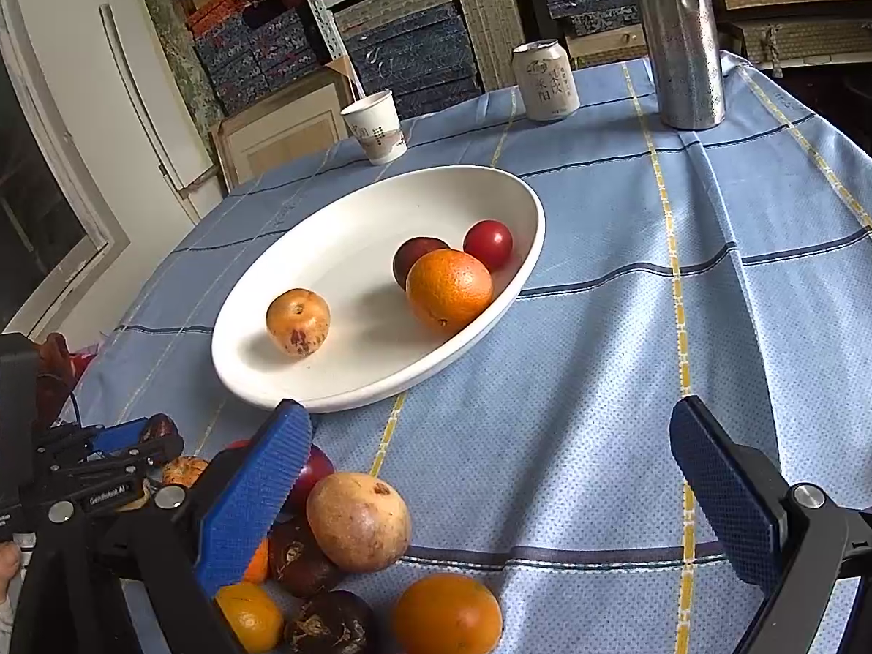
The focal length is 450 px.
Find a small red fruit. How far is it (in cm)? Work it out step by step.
Position in the image: (491, 243)
Edges: (471, 228), (508, 256)
Size in the image = sqrt((508 - 471)**2 + (256 - 228)**2) = 46 px
Actual size ~ 3.0 cm
Distance = focal length * actual size / size in the image = 450 * 3.0 / 46 = 29.3 cm
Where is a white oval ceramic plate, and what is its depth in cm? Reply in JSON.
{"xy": [336, 254], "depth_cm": 38.0}
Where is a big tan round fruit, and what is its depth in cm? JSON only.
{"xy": [361, 524], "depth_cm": 14.7}
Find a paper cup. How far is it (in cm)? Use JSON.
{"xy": [373, 121], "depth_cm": 53.0}
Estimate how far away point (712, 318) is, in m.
0.21
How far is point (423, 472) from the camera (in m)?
0.20
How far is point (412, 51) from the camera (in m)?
1.29
